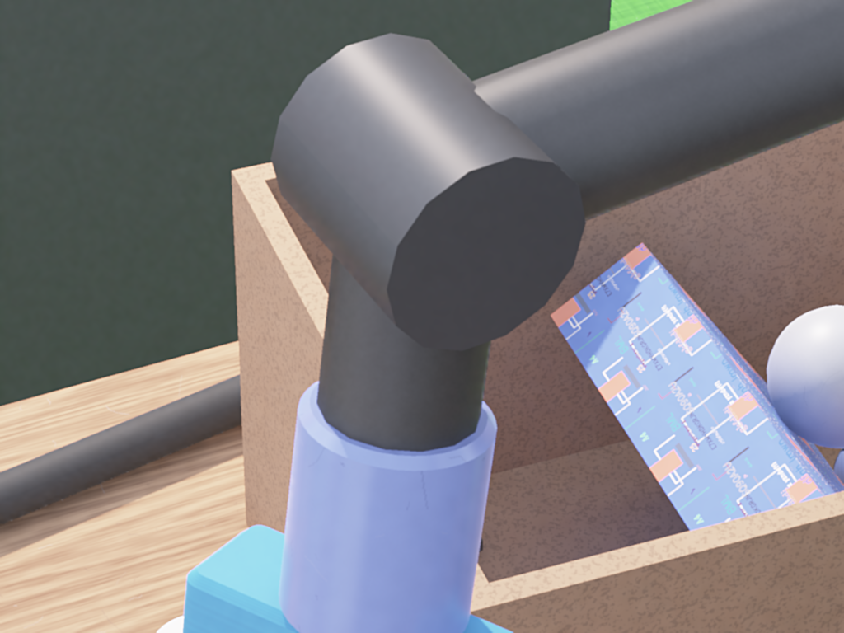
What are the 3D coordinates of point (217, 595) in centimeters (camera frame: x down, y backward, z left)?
(8.4, -83.8, 6.2)

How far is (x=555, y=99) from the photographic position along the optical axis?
758 millimetres

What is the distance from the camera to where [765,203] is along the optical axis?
1389 millimetres

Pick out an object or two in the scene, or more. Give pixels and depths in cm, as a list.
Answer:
- box (688, 397): 125.7 cm

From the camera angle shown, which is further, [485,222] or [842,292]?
[842,292]

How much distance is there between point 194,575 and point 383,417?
10.2 cm

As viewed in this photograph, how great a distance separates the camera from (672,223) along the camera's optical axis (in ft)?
4.511

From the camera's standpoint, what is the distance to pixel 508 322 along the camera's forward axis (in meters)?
0.765

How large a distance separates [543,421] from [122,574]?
0.228 m

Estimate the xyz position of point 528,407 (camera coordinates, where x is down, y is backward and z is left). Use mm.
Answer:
(46, -1417, -54)

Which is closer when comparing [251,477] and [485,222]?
[485,222]

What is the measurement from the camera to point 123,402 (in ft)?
4.861

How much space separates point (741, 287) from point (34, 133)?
597 mm

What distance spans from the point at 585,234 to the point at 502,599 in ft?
1.104

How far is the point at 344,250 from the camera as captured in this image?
0.755 metres

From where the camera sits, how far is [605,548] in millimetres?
1395

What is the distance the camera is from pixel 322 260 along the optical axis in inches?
51.50

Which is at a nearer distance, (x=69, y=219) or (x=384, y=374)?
(x=384, y=374)
